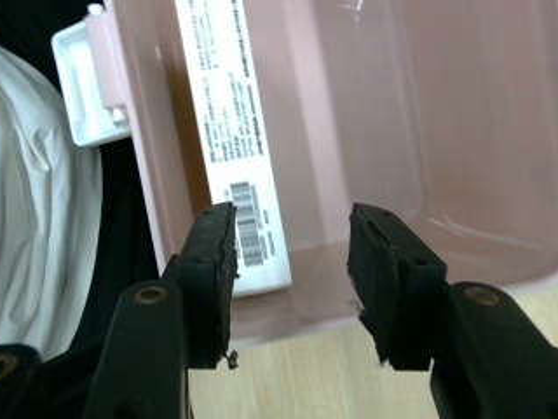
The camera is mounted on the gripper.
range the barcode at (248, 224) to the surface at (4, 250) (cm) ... 21.5
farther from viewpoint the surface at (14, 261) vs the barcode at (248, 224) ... surface at (14, 261)
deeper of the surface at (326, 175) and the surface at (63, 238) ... surface at (63, 238)
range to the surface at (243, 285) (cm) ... 16.8
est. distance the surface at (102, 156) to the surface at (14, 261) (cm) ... 10.9
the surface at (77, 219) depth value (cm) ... 31.5
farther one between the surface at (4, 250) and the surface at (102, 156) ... surface at (102, 156)
